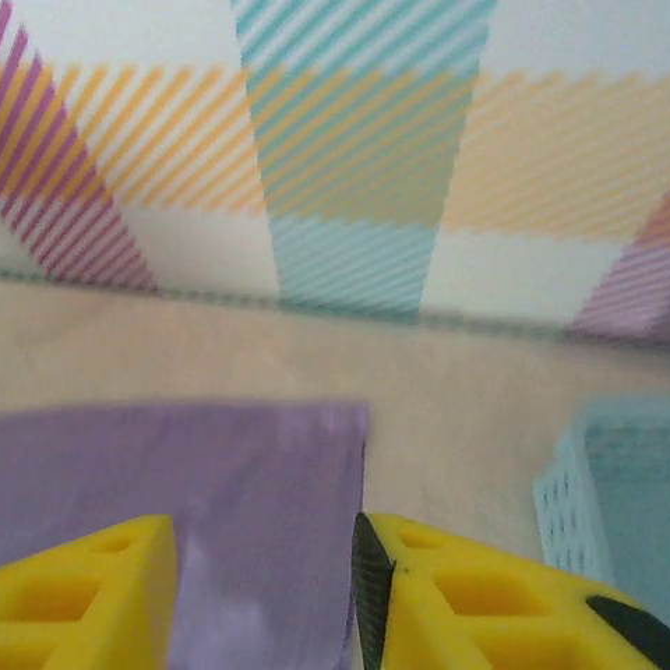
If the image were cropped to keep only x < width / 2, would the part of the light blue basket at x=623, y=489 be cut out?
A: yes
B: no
A
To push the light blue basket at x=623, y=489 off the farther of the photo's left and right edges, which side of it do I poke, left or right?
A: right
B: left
A
